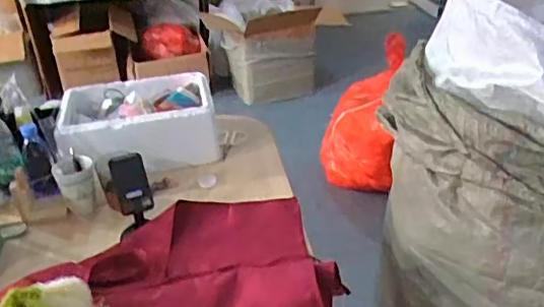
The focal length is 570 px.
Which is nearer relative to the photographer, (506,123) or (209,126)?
(506,123)

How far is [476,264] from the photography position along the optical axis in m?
1.046

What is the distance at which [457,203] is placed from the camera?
1060mm

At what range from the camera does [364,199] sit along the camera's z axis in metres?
2.422

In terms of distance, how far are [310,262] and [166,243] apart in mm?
274

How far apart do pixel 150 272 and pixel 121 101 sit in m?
0.527

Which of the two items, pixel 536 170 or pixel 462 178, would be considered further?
pixel 462 178

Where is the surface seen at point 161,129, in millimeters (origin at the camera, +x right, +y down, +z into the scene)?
(-252, -55, 1303)

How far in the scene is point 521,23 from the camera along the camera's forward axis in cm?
91.3

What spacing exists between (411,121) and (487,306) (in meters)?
0.385

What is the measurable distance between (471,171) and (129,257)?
0.635m

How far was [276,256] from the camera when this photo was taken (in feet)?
3.341

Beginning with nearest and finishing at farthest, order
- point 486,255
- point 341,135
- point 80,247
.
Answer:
point 486,255 < point 80,247 < point 341,135

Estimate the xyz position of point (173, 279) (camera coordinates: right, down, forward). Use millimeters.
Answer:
(-175, 221, 1003)

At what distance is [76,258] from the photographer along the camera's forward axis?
1.110 meters

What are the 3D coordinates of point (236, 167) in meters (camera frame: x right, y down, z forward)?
(-0.082, 0.032, 1.336)

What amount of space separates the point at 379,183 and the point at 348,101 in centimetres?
37.2

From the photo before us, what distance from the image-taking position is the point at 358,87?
8.061 ft

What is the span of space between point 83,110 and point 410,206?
85.5cm

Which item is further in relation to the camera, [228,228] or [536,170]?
[228,228]

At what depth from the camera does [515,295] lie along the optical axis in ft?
3.338

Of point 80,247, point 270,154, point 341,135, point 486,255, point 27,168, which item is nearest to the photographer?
point 486,255

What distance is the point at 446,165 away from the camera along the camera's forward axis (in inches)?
41.13
